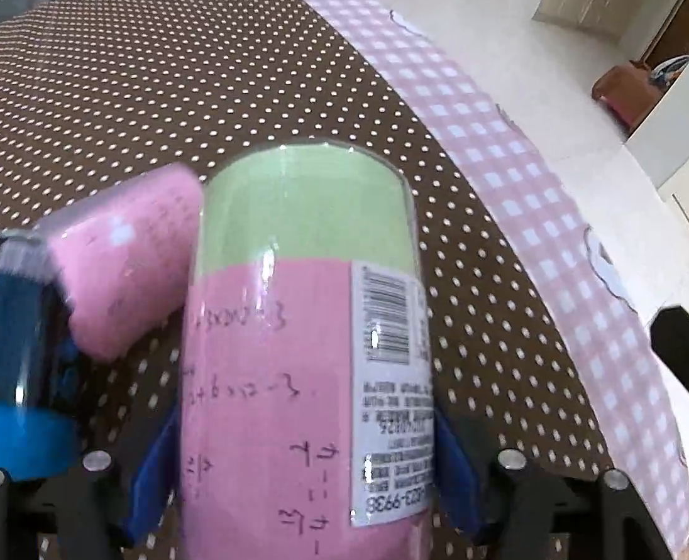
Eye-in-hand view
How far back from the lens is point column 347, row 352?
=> Approximately 62 mm.
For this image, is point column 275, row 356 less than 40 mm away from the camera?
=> No.
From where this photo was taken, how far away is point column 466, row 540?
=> Approximately 138 mm.
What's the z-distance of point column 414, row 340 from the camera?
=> Approximately 72 mm.
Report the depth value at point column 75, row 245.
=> Approximately 103 mm.
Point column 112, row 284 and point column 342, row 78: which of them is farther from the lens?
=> Point column 342, row 78.
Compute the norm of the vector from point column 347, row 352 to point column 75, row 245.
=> Approximately 98 mm.
